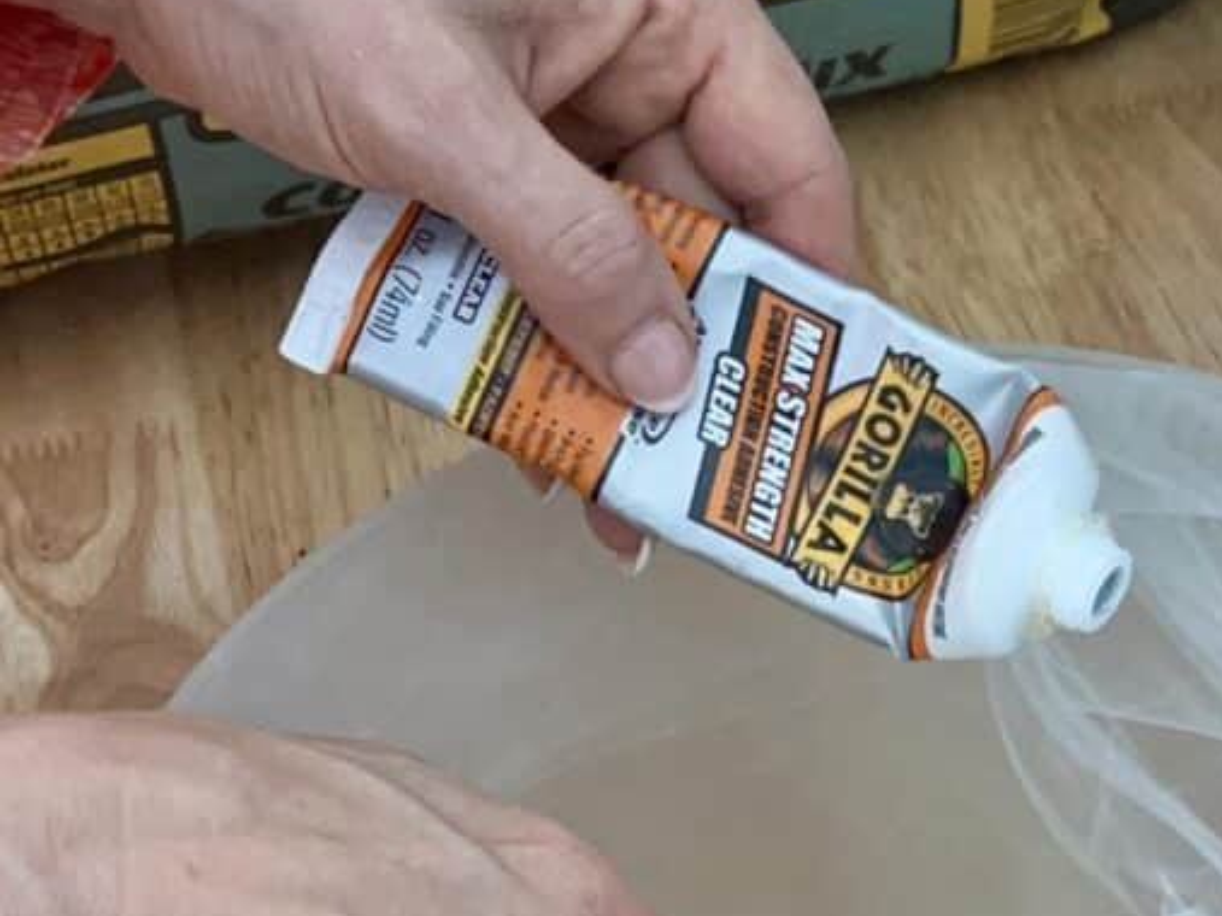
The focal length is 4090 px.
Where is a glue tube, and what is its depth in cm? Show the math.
Position in the image: (758, 430)
Edge pixels: (314, 266), (1129, 570)
Size in pixels = sqrt((1129 - 314)**2 + (570 - 266)**2) = 870 px
Actual size ~ 13.8 cm
Distance from the camera = focal length * actual size / size in pixels = 4090 * 13.8 / 870 = 64.9 cm
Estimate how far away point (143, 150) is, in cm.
79.9
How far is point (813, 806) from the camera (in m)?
0.75
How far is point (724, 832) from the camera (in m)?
0.75
